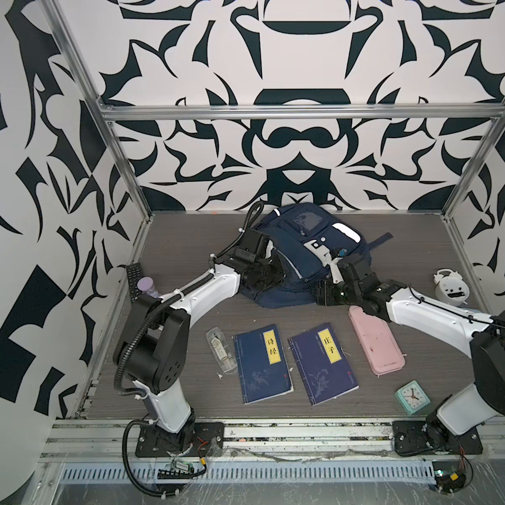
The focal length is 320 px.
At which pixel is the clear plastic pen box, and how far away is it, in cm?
(226, 359), 86.6 cm
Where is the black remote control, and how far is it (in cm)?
(134, 270), 104.0 cm
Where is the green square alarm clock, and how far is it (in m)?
(412, 395), 0.804 m
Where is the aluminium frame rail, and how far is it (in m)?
(74, 438), 0.770 m
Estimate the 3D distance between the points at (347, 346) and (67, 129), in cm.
95.0
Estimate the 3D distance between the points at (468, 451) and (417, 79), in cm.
96.7
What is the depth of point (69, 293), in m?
0.842
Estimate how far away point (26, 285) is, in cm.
69.6
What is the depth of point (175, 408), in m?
0.603
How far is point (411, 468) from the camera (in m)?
0.723
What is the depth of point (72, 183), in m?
0.853
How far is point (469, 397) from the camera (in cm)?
55.9
